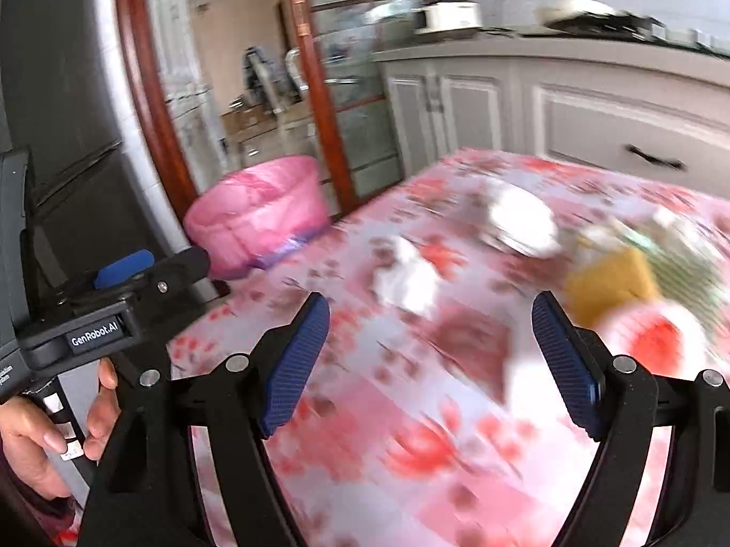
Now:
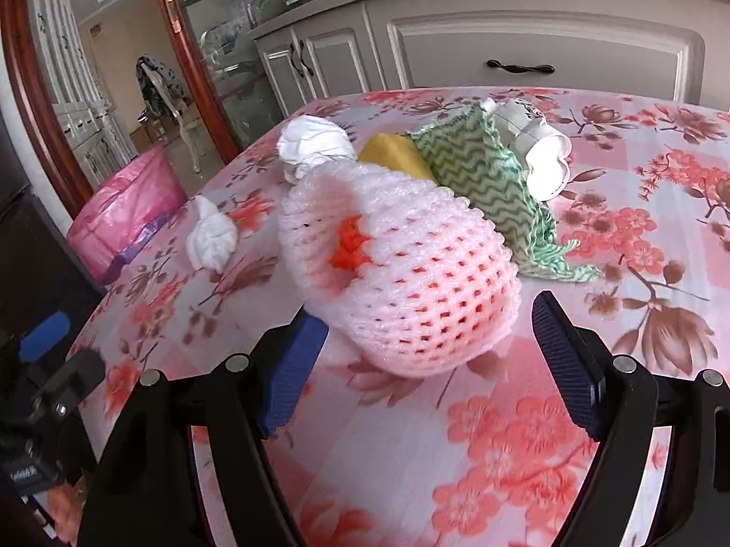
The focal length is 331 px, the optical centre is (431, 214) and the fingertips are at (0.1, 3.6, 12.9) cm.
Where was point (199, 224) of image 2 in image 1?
[404, 266]
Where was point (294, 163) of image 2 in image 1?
[501, 228]
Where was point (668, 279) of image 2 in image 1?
out of view
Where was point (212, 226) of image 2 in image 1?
[422, 273]
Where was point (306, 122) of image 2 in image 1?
[504, 184]
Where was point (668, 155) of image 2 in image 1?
out of view
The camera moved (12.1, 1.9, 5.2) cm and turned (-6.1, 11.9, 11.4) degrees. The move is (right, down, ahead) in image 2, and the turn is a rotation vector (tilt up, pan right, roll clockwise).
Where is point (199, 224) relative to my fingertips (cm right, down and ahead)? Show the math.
In image 1: (404, 266)
Lens distortion: too large to triangulate
Depth ≈ 22.9 cm
Right of the camera ≈ -19.5 cm
Down from the camera ≈ 0.8 cm
From the fingertips = (right, down, depth) - fingertips = (-19.5, 0.8, 22.9) - (0.1, 3.6, 12.9) = (-19.6, -2.8, 10.0) cm
Between the fingers? no
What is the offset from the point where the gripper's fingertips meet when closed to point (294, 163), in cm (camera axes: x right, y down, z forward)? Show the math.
In image 1: (501, 228)
Lens distortion: too large to triangulate
Depth ≈ 25.6 cm
Right of the camera ≈ -11.3 cm
Down from the camera ≈ -4.3 cm
From the fingertips = (right, down, depth) - fingertips = (-11.3, -4.3, 25.6) - (0.1, 3.6, 12.9) = (-11.4, -7.9, 12.7) cm
Between the fingers? no
